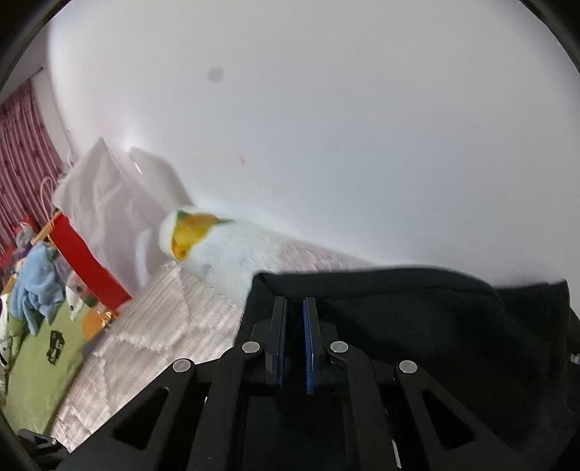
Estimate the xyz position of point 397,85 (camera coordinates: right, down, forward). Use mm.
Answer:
(46, -71, 71)

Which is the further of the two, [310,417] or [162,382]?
[310,417]

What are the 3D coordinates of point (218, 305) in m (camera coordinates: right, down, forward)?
(-0.052, 0.040, 0.145)

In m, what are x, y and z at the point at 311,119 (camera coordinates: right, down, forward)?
(0.010, -0.069, 0.106)

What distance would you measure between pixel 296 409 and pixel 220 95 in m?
0.196

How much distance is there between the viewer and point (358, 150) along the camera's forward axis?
0.345 feet

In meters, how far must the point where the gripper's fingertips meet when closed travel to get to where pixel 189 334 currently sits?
0.075

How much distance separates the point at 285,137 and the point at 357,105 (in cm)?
5.0

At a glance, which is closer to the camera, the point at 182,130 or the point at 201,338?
the point at 201,338

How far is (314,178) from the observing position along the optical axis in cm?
13.2

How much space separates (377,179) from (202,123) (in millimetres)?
140

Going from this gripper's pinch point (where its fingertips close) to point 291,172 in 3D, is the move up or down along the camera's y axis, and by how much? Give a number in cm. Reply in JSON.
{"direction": "up", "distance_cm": 8.5}

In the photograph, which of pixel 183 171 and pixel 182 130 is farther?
pixel 183 171

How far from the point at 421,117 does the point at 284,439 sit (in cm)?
16.5

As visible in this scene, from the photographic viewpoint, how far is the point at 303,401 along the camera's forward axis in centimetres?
9.2

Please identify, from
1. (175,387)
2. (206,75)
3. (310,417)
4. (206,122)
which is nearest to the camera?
(175,387)

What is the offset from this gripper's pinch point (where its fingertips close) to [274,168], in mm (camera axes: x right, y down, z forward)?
(-14, -90, 15)

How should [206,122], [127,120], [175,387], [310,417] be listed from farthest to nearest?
[127,120]
[206,122]
[310,417]
[175,387]

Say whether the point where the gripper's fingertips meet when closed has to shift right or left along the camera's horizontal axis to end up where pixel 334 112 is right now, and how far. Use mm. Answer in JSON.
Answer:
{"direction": "right", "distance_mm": 20}

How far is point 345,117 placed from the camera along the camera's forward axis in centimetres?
9.6

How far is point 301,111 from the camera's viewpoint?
0.106 meters

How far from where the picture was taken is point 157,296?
159 mm

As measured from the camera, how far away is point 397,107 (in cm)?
7.8

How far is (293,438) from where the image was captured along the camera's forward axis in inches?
3.14

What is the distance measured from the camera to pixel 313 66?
84 mm

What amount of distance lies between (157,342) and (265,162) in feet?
0.496

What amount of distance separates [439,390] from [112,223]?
0.365m
